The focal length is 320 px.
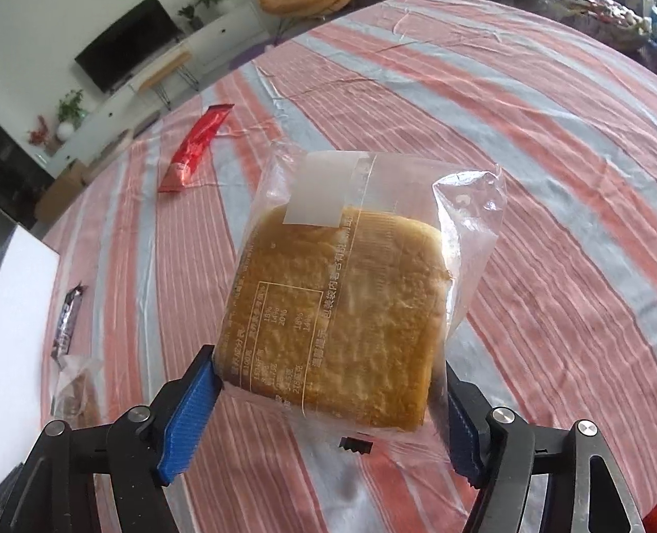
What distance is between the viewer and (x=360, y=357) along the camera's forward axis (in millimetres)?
84

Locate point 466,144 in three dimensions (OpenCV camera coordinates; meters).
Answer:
(0.101, -0.088, 0.203)

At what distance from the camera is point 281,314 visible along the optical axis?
9.3cm

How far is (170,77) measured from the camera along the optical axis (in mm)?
1995

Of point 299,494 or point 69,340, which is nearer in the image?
point 299,494

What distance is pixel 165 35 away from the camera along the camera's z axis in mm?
1834

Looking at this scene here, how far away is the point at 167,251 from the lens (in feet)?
0.862

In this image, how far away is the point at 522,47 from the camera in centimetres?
24.8

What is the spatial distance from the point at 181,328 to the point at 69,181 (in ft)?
9.316

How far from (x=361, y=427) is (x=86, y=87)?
317.4cm

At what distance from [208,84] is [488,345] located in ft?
8.163

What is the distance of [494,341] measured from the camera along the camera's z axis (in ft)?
0.446

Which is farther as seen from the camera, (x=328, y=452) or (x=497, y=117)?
(x=497, y=117)

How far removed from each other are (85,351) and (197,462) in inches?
7.55

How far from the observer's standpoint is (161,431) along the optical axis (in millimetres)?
63

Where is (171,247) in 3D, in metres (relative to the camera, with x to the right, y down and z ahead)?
(-0.142, -0.018, 0.263)

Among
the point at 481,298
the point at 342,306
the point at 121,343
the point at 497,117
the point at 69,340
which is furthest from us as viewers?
the point at 69,340

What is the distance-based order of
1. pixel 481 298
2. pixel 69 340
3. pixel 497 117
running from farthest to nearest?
pixel 69 340
pixel 497 117
pixel 481 298

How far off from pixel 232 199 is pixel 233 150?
0.259ft

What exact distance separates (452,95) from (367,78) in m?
0.102

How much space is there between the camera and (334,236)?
0.318 feet

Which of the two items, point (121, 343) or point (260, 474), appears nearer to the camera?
point (260, 474)

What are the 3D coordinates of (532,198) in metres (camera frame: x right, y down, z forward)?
(0.127, -0.042, 0.165)
